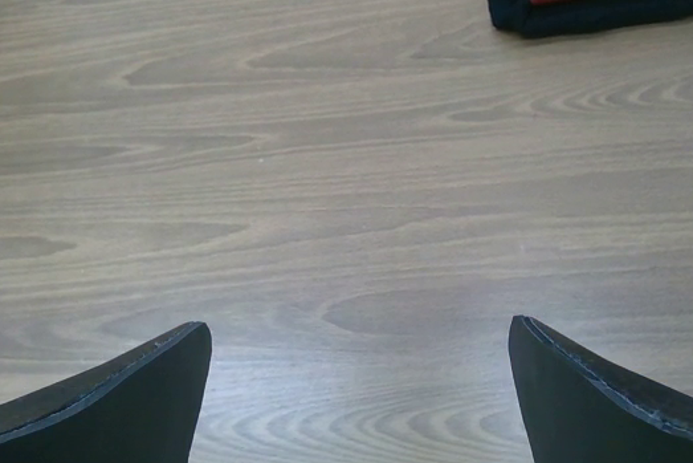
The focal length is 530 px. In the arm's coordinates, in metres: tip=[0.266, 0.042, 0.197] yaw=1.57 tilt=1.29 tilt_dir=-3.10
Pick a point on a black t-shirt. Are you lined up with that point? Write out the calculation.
Black t-shirt: at (612, 15)
Going straight down, the gripper lands at: (416, 413)
Error right in the picture ≈ 0.152 m
Error up in the picture ≈ 0.261 m
Picture right, in the arm's axes = (cos(yaw), sin(yaw)) = (cos(1.57), sin(1.57)) = (0.001, 1.000)
Picture up, in the arm's axes = (-sin(yaw), cos(yaw)) = (-1.000, 0.001)
Move = error right × picture right + error up × picture up = 0.152 × (0.001, 1.000) + 0.261 × (-1.000, 0.001) = (-0.261, 0.152) m
New position = tip + move = (0.266, 0.042) + (-0.261, 0.152) = (0.005, 0.194) m
Distance to move = √((-0.261)² + 0.152²) = 0.302 m
Lined up (within 0.02 m)? 0.302 ≥ 0.02, so no
